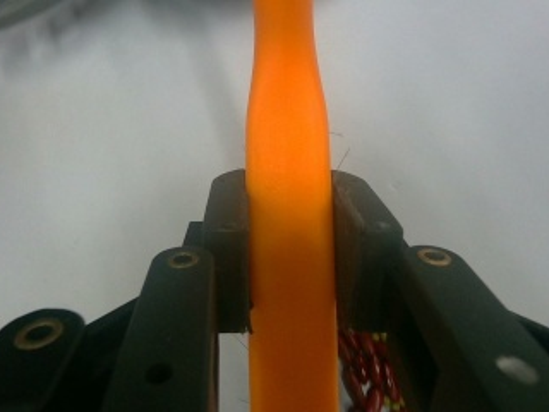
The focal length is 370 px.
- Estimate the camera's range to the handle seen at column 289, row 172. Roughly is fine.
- About 9 centimeters.
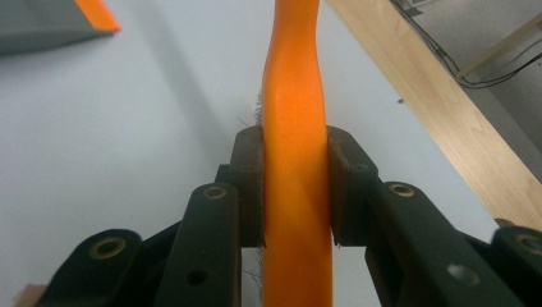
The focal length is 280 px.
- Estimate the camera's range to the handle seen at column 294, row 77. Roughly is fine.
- About 8 centimeters.
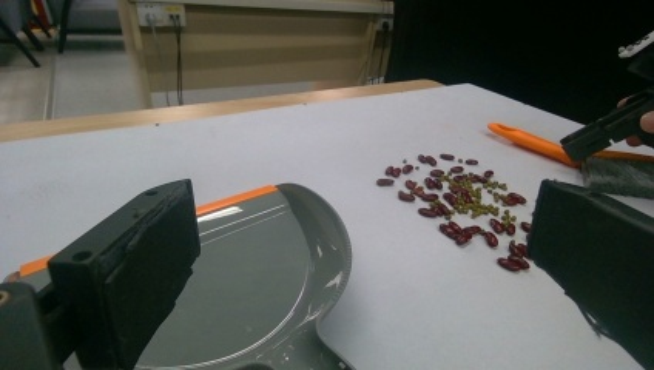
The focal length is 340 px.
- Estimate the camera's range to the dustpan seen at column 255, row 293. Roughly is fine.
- About 20 centimeters.
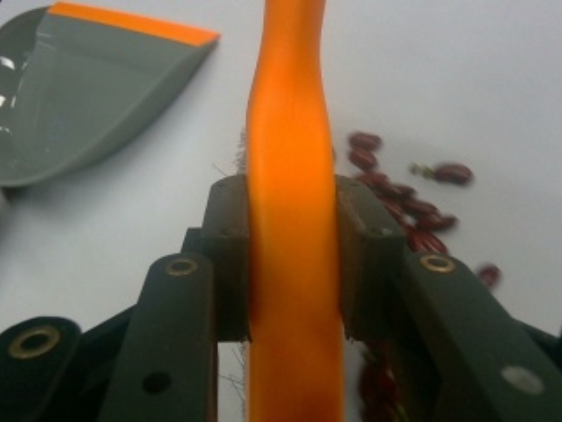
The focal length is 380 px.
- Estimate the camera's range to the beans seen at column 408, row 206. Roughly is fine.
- About 17 centimeters.
